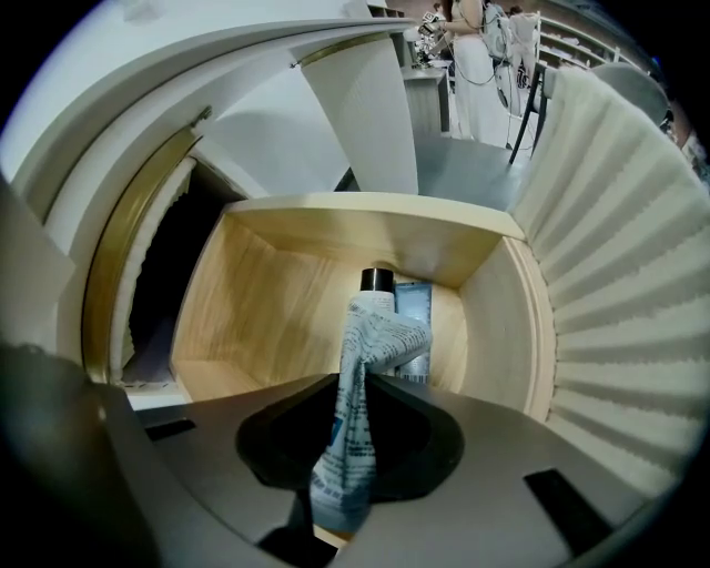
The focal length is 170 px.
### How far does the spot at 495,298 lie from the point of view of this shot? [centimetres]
8.2

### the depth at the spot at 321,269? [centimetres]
21.1

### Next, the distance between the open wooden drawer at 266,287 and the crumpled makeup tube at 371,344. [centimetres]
18.2

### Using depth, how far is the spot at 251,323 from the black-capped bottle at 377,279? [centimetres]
19.7

